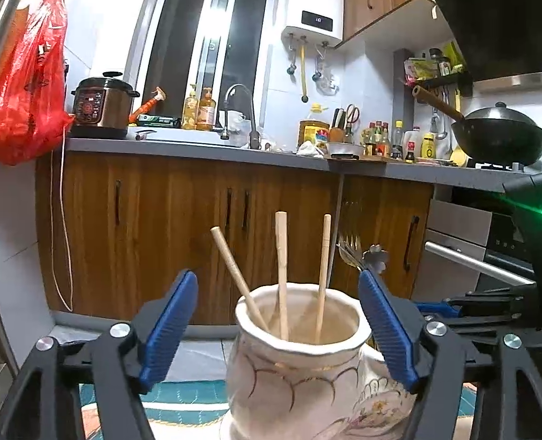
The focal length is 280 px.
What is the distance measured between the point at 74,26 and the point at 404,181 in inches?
56.64

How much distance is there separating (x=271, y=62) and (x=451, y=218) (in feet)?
4.43

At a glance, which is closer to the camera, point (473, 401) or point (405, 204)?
point (473, 401)

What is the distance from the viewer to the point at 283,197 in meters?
1.05

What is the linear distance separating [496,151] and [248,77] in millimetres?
1457

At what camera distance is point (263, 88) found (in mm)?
1534

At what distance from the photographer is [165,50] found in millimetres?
1417

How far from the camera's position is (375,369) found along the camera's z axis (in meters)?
0.17

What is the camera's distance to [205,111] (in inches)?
57.74

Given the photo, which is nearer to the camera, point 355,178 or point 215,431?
point 215,431

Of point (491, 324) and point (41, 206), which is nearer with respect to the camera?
point (491, 324)

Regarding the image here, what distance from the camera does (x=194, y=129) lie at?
1.43m

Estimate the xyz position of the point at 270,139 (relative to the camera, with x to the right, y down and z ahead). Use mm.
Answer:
(-6, -446, 1521)

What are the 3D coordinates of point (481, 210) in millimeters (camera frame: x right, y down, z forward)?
(455, -14, 484)

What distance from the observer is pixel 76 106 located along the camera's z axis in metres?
0.86

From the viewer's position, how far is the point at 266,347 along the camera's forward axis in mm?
136

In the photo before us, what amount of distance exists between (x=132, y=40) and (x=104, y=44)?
0.16 m
